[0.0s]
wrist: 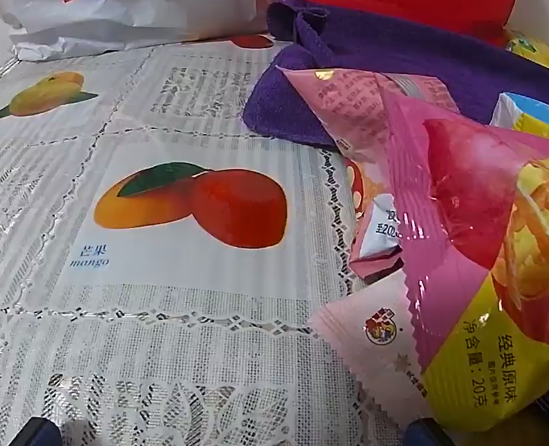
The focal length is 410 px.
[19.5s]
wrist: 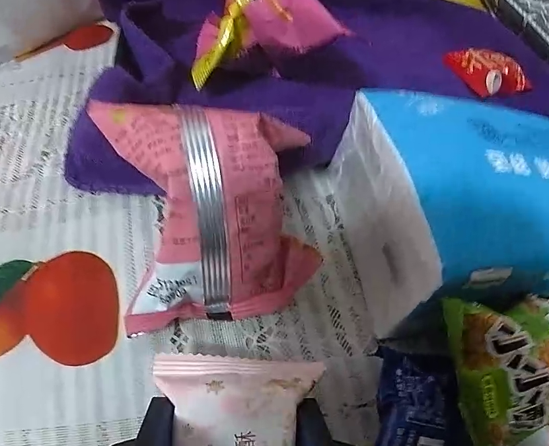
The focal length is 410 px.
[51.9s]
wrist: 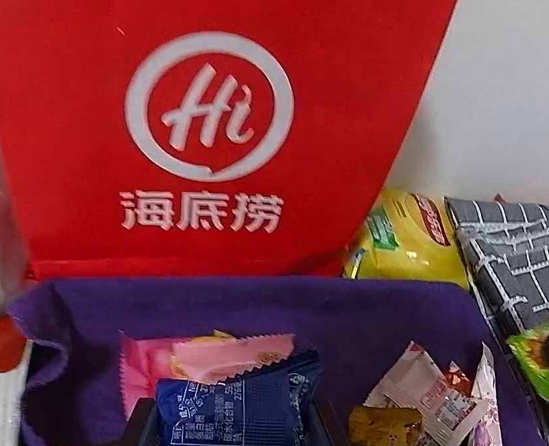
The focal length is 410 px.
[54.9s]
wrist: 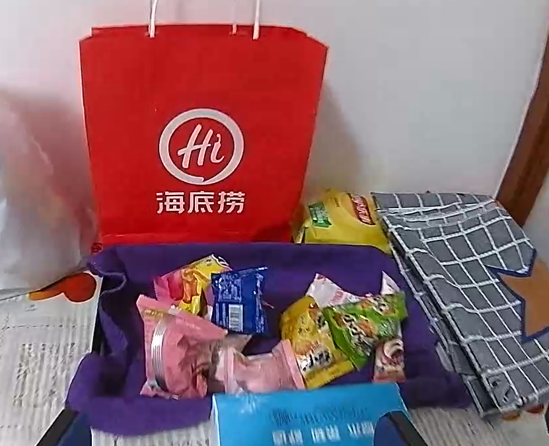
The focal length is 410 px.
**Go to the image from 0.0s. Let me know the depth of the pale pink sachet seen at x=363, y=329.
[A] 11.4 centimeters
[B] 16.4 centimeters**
A

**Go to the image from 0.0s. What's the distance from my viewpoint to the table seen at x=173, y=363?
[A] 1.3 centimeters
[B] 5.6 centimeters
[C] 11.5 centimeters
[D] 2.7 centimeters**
C

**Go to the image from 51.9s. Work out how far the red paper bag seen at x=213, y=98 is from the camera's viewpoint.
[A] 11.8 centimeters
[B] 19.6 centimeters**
B

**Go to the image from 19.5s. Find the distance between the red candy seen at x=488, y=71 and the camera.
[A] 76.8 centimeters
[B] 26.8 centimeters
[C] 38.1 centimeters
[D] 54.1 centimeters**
B

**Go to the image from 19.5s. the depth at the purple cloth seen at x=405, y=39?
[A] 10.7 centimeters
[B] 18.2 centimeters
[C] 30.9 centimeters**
C

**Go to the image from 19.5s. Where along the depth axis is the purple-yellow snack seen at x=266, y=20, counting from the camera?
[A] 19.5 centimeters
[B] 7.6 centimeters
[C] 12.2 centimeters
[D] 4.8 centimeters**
A

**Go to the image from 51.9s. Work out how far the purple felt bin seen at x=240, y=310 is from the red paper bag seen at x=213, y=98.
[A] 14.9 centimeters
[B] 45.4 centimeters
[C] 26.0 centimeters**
A

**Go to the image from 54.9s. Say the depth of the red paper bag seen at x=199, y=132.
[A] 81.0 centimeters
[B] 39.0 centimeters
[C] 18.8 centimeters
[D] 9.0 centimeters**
B

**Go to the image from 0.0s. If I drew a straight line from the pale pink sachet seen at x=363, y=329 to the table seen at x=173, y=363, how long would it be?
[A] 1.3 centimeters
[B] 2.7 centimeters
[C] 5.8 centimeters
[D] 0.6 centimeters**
C

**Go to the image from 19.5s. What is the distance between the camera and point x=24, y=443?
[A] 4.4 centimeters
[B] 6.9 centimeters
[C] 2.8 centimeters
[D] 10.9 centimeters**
D

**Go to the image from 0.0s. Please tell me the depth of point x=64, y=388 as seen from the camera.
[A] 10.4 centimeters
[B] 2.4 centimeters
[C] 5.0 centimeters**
A

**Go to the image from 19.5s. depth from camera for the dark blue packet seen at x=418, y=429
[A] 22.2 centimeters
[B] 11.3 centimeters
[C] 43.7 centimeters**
B

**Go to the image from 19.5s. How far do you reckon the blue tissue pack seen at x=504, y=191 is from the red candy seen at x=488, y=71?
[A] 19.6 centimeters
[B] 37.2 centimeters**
A

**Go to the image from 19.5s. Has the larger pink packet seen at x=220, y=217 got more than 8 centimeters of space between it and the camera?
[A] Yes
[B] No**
A

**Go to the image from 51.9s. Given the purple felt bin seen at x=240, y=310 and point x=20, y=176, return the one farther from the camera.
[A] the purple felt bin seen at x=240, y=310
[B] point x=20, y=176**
A

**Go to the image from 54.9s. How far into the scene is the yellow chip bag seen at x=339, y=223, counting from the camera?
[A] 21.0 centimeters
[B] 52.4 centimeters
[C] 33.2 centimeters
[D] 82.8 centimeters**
B

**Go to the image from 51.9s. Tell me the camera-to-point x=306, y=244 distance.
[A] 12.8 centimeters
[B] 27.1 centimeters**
B

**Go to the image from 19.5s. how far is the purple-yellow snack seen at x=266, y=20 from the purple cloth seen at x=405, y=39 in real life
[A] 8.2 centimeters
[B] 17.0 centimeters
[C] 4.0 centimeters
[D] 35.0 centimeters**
B

